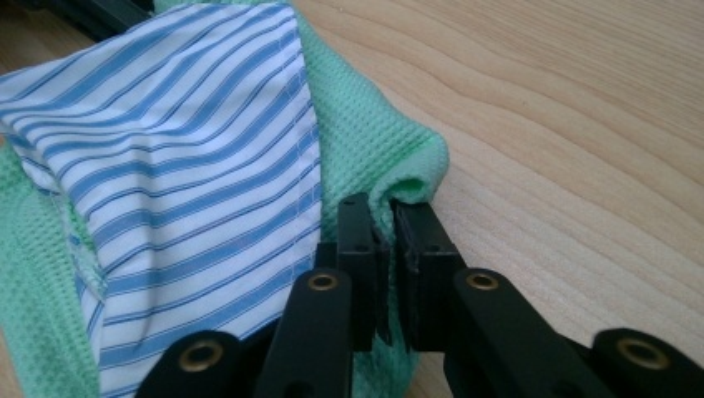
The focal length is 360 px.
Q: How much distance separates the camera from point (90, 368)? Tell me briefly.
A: The photo places point (90, 368) at a depth of 8.9 centimeters.
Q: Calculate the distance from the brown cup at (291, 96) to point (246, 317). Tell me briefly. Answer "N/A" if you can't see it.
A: N/A
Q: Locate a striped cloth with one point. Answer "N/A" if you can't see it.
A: (181, 156)
